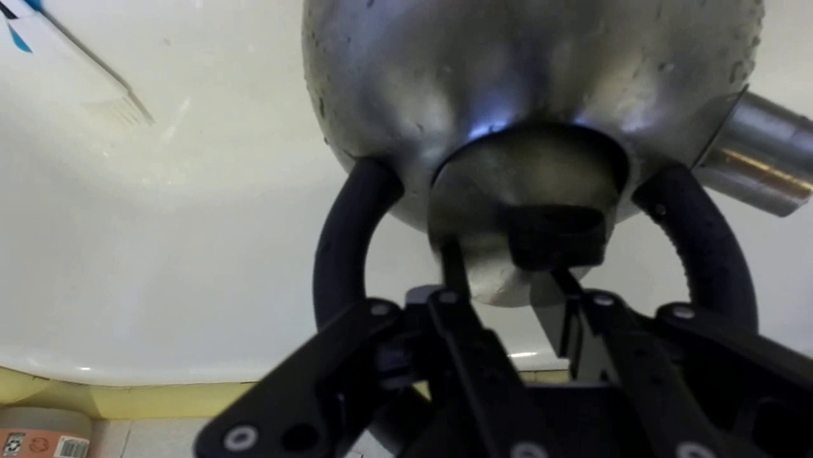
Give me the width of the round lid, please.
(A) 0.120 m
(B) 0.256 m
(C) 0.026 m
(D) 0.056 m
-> D
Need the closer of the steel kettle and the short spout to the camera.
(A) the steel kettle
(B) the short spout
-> A
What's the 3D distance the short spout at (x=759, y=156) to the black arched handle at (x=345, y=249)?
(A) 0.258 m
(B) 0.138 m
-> B
